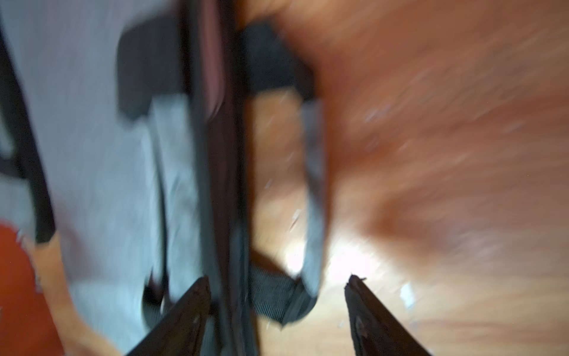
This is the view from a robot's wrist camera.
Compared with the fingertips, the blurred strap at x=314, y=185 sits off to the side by 20mm right.
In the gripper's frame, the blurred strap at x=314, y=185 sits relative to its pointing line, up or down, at 28mm up.
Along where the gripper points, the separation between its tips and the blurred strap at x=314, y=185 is 46mm.
